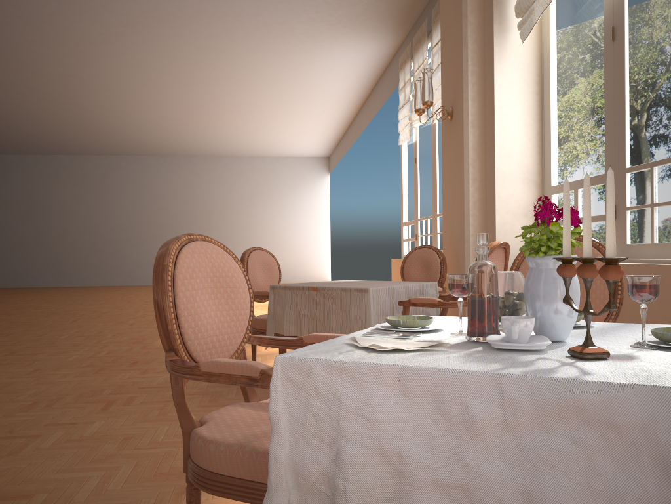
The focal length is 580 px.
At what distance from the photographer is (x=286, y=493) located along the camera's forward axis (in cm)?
106

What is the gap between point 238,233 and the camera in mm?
18263

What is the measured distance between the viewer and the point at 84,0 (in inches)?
279

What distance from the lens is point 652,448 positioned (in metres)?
0.80

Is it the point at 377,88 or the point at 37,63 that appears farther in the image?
the point at 377,88

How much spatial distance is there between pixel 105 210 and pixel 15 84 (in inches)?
299

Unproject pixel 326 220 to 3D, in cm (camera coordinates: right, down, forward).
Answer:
(-28, -124, 1860)

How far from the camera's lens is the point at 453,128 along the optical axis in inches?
177

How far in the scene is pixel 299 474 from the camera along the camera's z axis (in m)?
1.05

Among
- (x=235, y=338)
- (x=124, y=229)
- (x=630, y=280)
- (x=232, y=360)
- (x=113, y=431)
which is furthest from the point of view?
(x=124, y=229)

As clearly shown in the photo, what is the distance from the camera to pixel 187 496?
1.50m

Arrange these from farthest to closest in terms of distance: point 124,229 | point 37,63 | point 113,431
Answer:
point 124,229 > point 37,63 > point 113,431

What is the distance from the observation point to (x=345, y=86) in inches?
428

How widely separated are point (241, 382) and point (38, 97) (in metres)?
12.0

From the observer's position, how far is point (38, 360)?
4928 millimetres

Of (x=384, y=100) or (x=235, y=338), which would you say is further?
(x=384, y=100)

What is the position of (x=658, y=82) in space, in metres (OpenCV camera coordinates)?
(1.62, -0.88, 2.90)

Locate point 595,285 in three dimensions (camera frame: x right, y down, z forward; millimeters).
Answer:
(886, 89, 1977)

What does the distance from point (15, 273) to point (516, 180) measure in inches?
681

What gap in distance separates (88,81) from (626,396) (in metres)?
11.2

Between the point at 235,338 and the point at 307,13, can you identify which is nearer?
the point at 235,338

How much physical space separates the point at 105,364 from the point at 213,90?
747 cm

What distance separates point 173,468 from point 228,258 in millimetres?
1118
